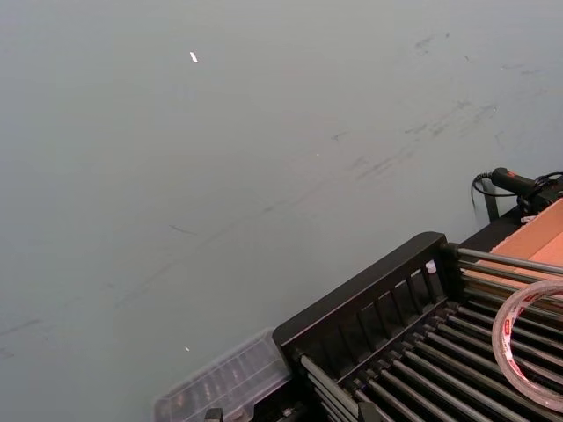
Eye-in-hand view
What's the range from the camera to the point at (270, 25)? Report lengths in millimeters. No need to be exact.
about 380 mm

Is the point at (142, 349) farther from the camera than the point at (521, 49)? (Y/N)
N

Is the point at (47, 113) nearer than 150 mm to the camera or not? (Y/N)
N

